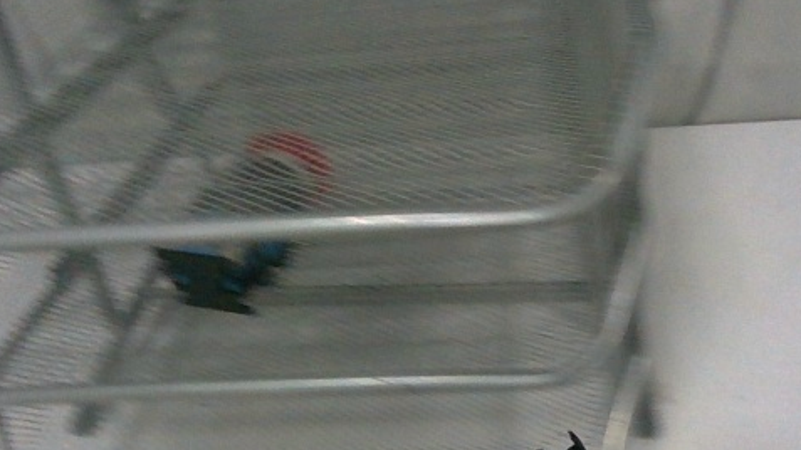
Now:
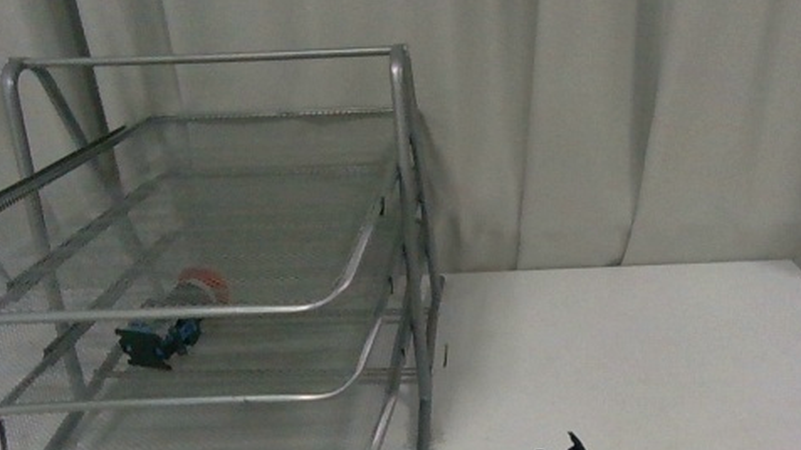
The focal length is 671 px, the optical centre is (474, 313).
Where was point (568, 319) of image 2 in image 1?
[798, 198]
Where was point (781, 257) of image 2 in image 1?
out of view
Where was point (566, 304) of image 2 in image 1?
[787, 175]
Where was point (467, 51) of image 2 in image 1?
out of view
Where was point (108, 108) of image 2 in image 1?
out of view
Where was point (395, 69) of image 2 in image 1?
out of view
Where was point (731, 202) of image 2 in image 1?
out of view
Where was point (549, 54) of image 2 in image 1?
out of view
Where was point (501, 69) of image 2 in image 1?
out of view
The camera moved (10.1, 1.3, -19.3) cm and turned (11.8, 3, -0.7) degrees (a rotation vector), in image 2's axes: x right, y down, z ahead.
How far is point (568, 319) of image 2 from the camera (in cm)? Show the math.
Match in image 1: (798, 198)
Lens distortion: small
Corrected for the turn = (798, 198) rotated by (-11.8, -3, 0.7) degrees = (752, 342)
Parallax in x = 752 - 568 = 184 px
Pixels from centre = 752 - 474 = 278 px
Depth = (focal length · move right - pixels from centre · move ahead) / parallax = (671 · 10.1 - 278 · (-19.3)) / 184 = (6777.1 - (-5365.4)) / 184 = 12142.5 / 184 = 66.0 cm
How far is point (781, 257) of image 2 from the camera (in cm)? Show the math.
Match in image 1: out of view, so can't triangulate
Depth by eye ≈ 74.5 cm
